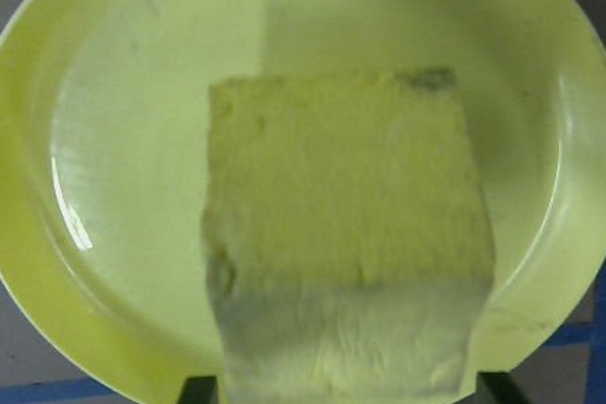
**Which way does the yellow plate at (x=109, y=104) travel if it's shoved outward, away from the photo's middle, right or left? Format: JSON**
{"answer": "left"}

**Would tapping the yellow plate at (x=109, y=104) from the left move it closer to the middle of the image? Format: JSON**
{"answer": "yes"}

